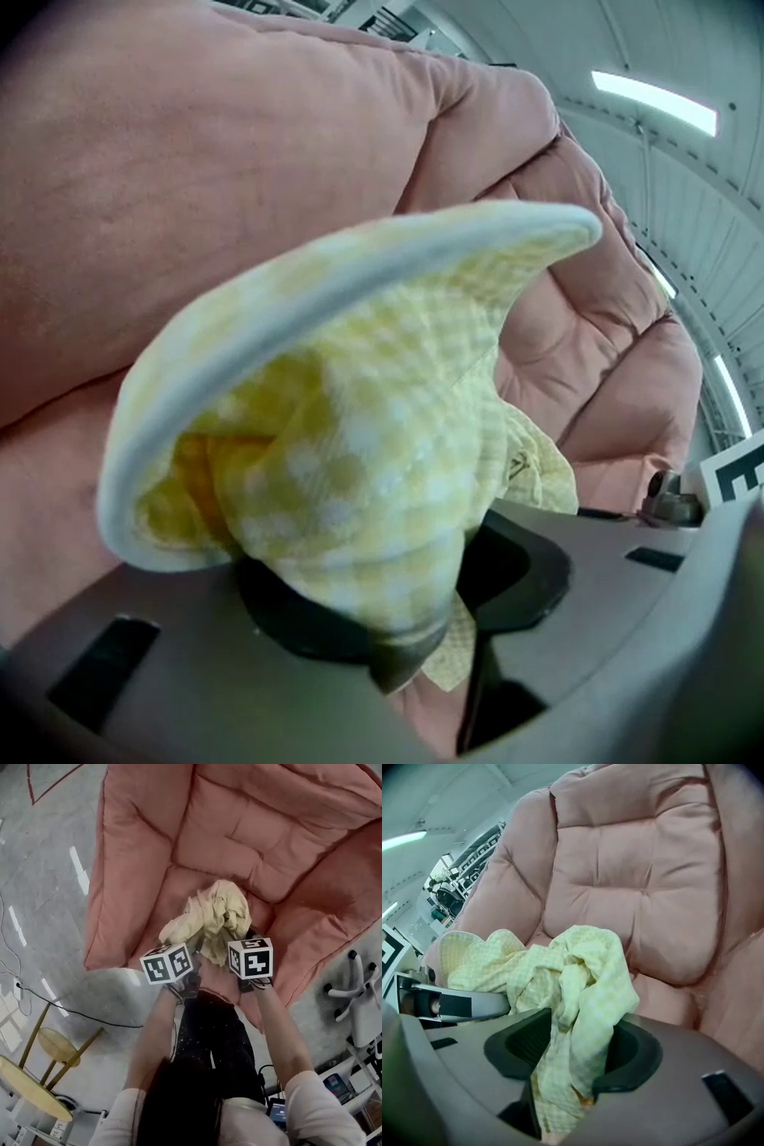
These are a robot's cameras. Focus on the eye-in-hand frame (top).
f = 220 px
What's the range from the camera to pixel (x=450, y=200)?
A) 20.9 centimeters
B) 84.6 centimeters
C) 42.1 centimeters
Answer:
A
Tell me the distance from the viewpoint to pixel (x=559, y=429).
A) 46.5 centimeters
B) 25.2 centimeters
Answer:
B
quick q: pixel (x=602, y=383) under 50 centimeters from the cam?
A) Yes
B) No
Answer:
A
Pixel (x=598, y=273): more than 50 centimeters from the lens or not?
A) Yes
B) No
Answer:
B
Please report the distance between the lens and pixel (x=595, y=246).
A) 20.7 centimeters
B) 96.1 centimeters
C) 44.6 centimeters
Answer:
A
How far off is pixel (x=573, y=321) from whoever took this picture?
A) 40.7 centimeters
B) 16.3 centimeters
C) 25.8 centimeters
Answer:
C
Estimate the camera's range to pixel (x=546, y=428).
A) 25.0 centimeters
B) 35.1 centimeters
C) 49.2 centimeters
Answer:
A
